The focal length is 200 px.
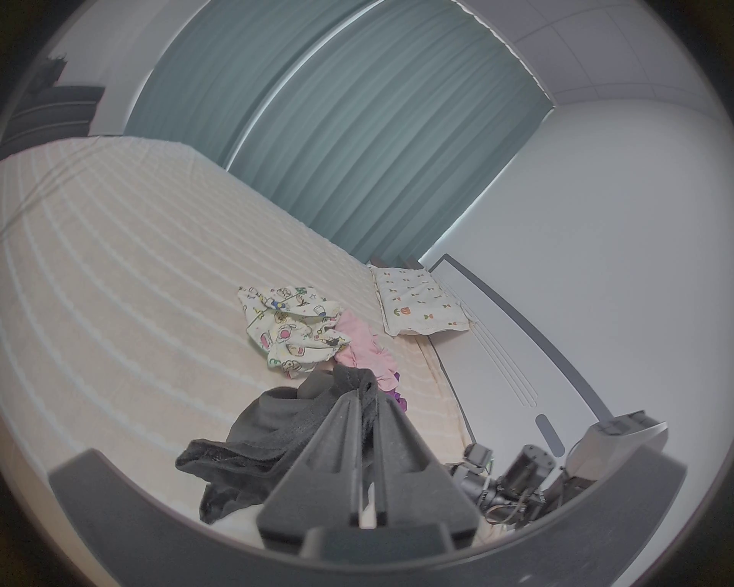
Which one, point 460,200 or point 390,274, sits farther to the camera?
point 460,200

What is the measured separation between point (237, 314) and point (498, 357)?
0.908m

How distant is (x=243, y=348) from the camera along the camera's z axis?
0.350 metres

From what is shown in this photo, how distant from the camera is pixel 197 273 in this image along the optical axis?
1.266 ft

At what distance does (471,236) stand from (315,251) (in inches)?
42.73

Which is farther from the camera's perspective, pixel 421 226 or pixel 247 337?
pixel 421 226

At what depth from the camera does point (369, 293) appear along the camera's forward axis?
41.64 inches

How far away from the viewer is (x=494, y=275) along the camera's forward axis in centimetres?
96.0

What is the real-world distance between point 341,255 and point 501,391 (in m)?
1.103

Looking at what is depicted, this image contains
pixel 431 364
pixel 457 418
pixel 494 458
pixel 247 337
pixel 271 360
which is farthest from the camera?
pixel 431 364

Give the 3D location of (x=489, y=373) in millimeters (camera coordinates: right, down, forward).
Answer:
(500, 325, 690)

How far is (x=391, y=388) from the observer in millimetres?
482

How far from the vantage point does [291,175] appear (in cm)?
134.5

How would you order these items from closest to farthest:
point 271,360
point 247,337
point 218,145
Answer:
point 271,360
point 247,337
point 218,145

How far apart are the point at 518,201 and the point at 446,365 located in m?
1.167

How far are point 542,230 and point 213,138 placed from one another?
7.753 feet

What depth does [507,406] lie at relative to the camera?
55.3 centimetres

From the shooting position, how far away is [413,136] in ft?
4.105

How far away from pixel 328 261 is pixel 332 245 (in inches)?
11.92

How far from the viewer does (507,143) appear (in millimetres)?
1249

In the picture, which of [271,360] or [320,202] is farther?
[320,202]

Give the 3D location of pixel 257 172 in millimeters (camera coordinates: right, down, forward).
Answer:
(-848, -948, 1301)

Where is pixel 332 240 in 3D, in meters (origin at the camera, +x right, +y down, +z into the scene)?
(-0.281, -0.444, 1.625)
